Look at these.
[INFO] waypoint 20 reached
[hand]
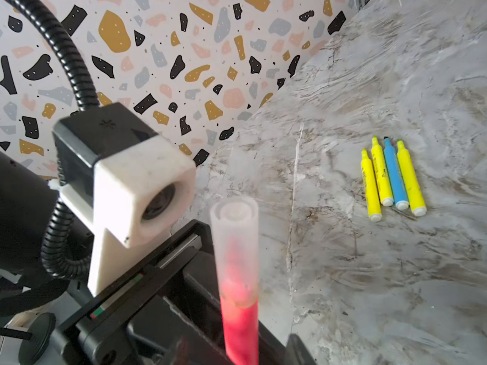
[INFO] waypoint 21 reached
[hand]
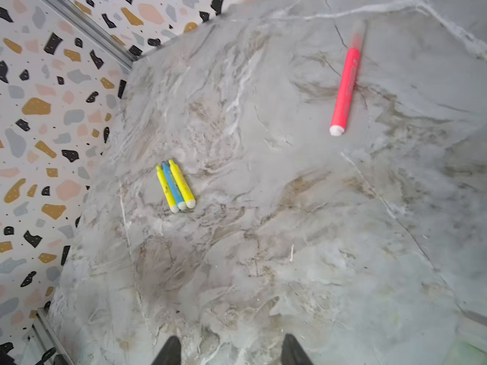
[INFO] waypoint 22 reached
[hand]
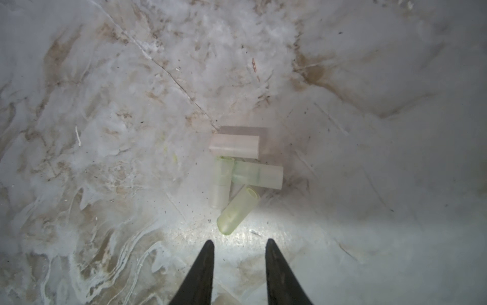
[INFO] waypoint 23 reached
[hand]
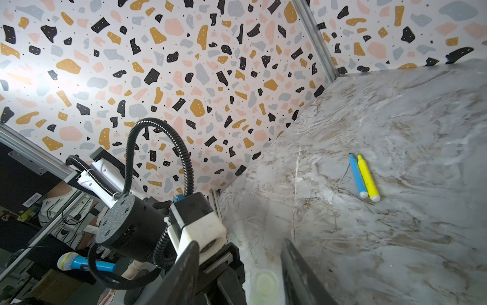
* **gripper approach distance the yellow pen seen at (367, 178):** 0.230 metres
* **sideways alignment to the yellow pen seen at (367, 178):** 0.270 metres to the right
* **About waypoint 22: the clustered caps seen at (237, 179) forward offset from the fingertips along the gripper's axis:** 0.042 metres
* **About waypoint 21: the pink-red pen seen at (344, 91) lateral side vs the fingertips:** Right
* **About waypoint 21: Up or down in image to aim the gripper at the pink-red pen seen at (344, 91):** Up
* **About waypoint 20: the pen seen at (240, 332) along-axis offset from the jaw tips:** 0.007 metres
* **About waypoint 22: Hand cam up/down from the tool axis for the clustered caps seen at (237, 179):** Up
